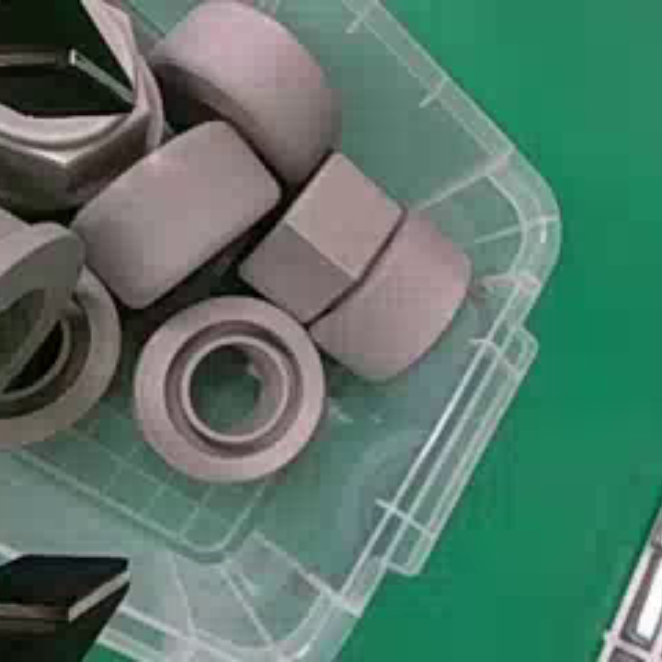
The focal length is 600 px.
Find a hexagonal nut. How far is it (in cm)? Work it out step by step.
Pixel: (307, 266)
Edge pixels: (277, 302), (374, 182)
Apparent size = sqrt((374 - 277)^2 + (302 - 182)^2) = 154 px
Real size: about 8.5 cm
Depth = focal length * real size / apparent size = 600 * 8.5 / 154 = 33.1 cm
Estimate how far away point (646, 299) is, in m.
0.553
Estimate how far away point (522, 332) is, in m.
0.308
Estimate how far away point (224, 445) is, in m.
0.315
